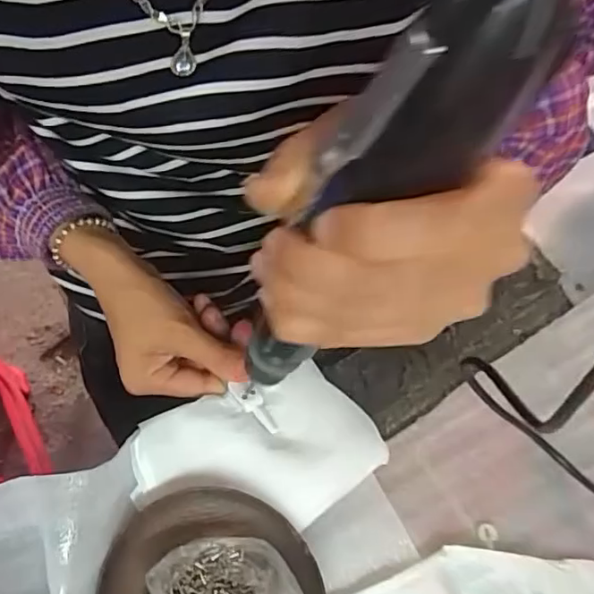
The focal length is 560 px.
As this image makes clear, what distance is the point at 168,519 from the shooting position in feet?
0.96

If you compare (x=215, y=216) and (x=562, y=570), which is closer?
(x=562, y=570)

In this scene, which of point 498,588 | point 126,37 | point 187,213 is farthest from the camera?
point 187,213

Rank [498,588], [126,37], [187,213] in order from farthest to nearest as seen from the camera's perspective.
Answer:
[187,213] → [498,588] → [126,37]

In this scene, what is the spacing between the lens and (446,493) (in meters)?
0.35

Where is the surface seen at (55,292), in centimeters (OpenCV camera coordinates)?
(-45.5, -0.9, 97.4)

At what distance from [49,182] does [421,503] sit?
0.998 ft

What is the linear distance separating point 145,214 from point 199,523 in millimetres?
218

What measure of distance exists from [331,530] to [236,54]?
0.827 feet

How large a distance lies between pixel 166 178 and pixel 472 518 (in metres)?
0.28

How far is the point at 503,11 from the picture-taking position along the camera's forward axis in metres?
0.14

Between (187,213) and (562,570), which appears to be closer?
(562,570)

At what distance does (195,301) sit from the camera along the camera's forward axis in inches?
14.35

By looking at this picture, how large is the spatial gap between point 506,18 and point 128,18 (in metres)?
0.15

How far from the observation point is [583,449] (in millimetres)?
375

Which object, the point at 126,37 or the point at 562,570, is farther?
the point at 562,570

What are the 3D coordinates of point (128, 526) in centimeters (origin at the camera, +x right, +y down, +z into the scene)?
(-9.3, 12.6, 28.5)

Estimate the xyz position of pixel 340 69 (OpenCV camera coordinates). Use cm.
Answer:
(1.4, -9.8, 26.4)

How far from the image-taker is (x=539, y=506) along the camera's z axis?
36.0 cm

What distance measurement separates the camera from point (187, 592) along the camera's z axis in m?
0.28

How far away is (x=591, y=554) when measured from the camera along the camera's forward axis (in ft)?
1.17

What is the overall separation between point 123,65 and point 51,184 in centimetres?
12.7

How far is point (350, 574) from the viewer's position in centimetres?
31.5
